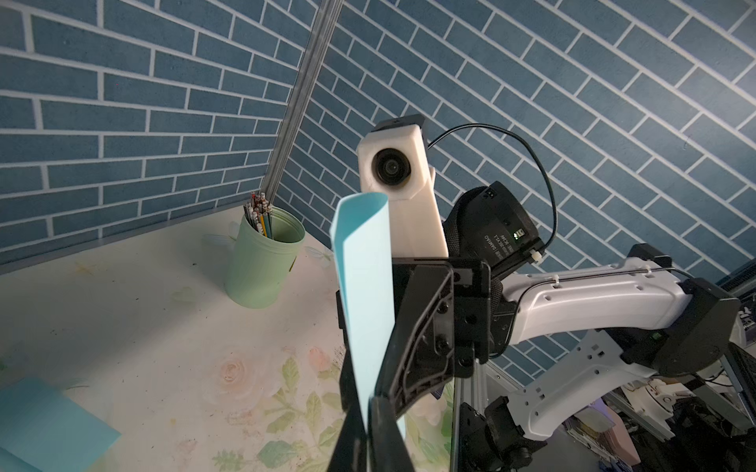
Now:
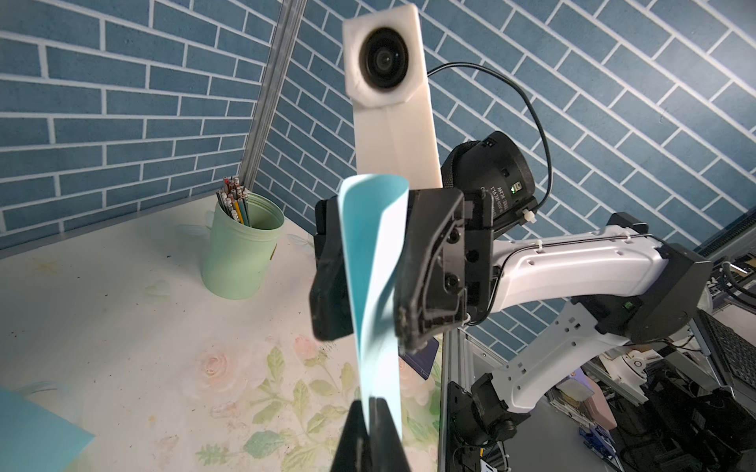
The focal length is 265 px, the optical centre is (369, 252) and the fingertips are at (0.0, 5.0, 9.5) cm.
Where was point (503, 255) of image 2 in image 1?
[518, 290]
